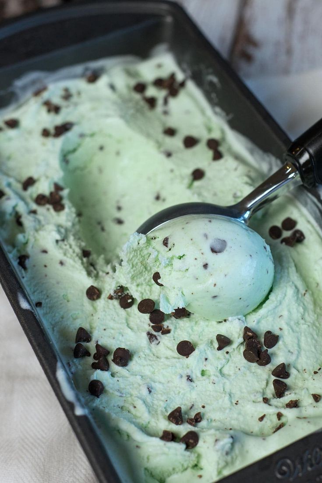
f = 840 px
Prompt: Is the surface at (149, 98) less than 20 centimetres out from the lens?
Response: no

